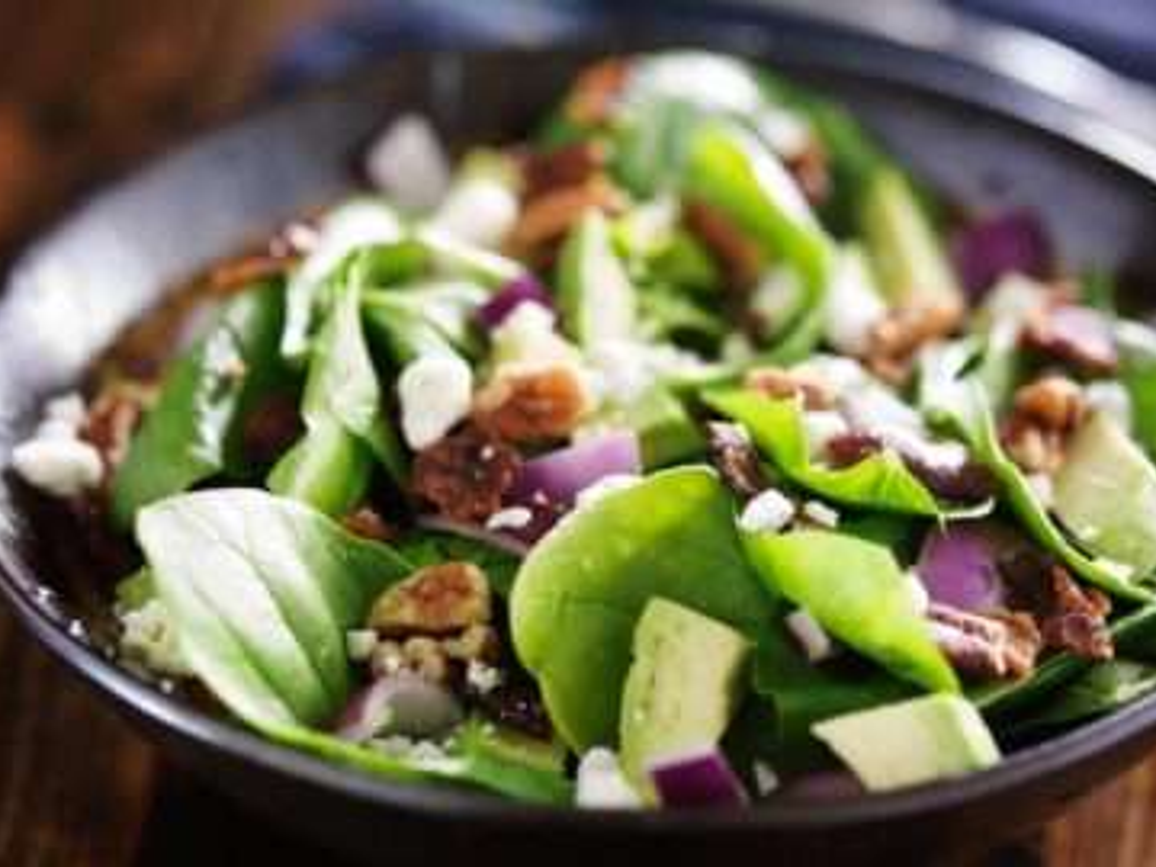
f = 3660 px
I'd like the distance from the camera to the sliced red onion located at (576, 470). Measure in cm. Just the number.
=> 58.4
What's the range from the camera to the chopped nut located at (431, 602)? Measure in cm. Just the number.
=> 56.4
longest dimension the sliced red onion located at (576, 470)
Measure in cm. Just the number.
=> 2.2
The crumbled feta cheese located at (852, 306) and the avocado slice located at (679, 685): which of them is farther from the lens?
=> crumbled feta cheese
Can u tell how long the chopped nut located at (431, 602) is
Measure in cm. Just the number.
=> 1.9
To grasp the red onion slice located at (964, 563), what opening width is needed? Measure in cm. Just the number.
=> 1.6
